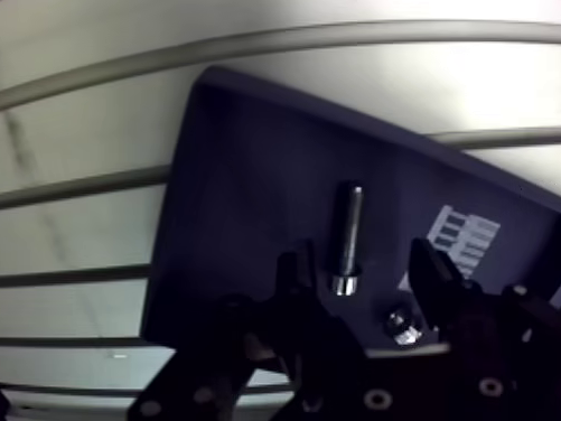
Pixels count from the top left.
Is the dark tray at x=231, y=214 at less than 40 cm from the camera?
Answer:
Yes.
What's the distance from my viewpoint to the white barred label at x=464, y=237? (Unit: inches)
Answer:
7.7 in.
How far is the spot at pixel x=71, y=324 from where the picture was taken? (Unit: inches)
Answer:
9.0 in.
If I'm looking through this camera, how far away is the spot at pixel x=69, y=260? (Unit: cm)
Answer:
20.6 cm.
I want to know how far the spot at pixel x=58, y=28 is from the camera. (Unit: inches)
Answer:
5.9 in.
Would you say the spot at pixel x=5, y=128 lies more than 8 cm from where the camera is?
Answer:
Yes.
